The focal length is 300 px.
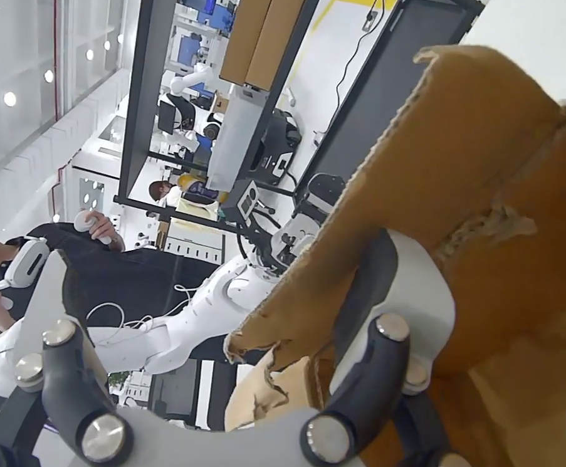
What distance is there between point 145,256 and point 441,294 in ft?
3.28

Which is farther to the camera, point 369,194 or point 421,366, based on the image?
point 369,194

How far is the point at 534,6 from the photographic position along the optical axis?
13.04 inches

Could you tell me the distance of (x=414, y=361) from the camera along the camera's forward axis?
0.09 metres

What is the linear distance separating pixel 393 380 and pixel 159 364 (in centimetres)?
67.8

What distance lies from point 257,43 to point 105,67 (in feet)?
21.25

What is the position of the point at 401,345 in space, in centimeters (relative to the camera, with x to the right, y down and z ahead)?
(2.7, 2.7, 7.7)

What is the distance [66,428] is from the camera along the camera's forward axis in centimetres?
5.6

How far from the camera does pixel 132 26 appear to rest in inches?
196.89

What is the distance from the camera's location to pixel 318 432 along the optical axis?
0.193 ft

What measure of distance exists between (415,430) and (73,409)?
81 mm

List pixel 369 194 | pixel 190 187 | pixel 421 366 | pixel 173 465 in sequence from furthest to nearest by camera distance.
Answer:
pixel 190 187
pixel 369 194
pixel 421 366
pixel 173 465

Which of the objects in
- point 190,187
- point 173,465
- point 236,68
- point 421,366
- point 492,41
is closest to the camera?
point 173,465

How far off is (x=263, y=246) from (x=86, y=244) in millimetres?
761

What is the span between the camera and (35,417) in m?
0.07

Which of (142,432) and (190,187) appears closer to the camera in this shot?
(142,432)

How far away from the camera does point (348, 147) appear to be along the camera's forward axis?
1023 mm

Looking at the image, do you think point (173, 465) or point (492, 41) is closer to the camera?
point (173, 465)

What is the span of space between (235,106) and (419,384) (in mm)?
775

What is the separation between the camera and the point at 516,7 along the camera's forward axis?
0.35 metres

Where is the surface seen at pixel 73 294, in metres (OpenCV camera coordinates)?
(-0.067, 0.021, 0.088)

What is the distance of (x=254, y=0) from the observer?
2.059ft

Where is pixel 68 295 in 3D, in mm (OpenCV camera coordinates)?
(-67, 21, 86)
